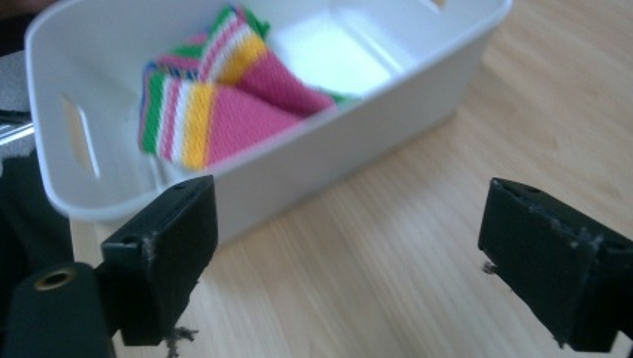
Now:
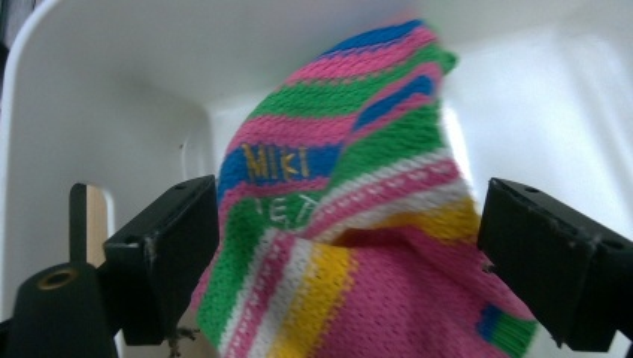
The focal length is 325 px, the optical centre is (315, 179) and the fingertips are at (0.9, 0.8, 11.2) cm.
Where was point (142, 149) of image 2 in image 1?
[102, 110]
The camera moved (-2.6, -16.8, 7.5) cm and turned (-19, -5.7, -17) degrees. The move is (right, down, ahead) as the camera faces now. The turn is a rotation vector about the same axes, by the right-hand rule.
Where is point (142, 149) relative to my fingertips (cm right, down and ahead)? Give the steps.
Match in image 1: (102, 110)
Lens distortion: small
Without the rotation = (102, 110) rotated by (19, 5.7, 17) degrees = (163, -72)
Disparity in y = -72 - 149 = -221 px
Pixels from centre = -72 - 179 = -251 px
Depth = (focal length · move down - pixels from centre · move ahead) / disparity = (325 · (-16.8) - (-251) · 7.5) / (-221) = (-5460 - (-1882.5)) / (-221) = -3577.5 / (-221) = 16.2 cm
Right of the camera = (x - centre x) · depth / focal length = (142 - 315) · 16.2 / 325 = -8.6 cm
Down from the camera = (y - centre y) · depth / focal length = (149 - 179) · 16.2 / 325 = -1.5 cm
From the fingertips = (right, down, depth) - fingertips = (-8.6, -1.5, 16.2) - (0.9, 0.8, 11.2) = (-9.5, -2.3, 5.0) cm
Between the fingers? no
